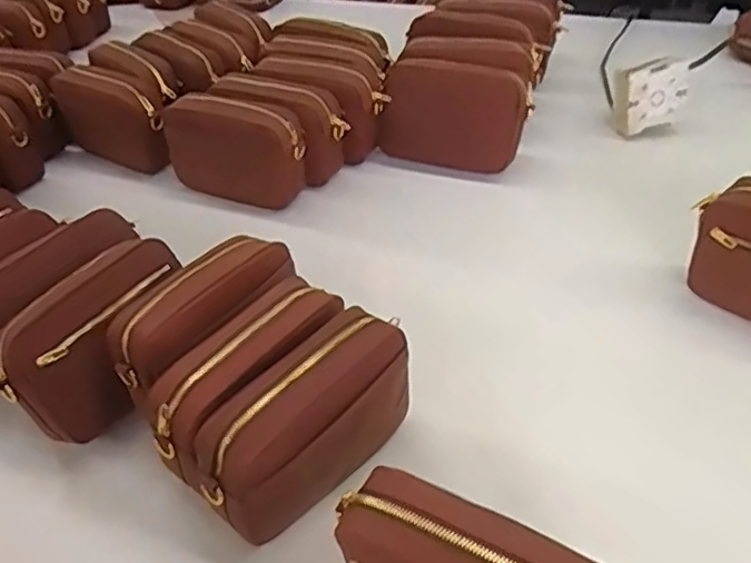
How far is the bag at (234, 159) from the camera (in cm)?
89.3
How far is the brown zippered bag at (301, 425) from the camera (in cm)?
53.9
